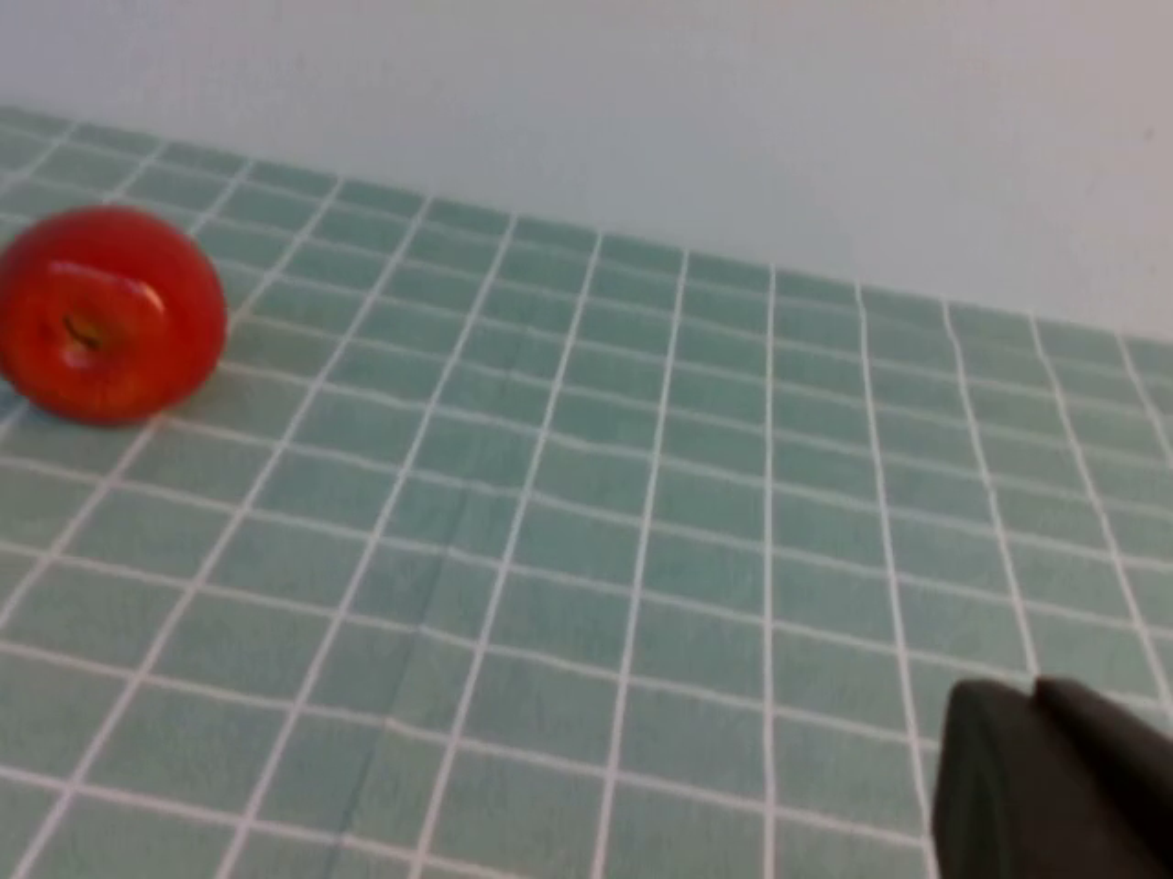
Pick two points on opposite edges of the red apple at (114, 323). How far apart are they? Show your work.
Real size ≈ 7.9 cm
Edge pixels: (114, 206), (114, 425)
Size in the image = 425 − 206 = 219 px
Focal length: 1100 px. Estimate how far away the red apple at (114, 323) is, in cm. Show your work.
Depth = focal length × real size ÷ size in the image = 1100 × 7.9 ÷ 219 = 39.7 cm
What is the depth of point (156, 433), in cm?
42.7
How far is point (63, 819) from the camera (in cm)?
30.3
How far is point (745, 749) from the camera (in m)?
0.362
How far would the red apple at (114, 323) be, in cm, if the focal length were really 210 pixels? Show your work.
Depth = focal length × real size ÷ size in the image = 210 × 7.9 ÷ 219 = 7.6 cm
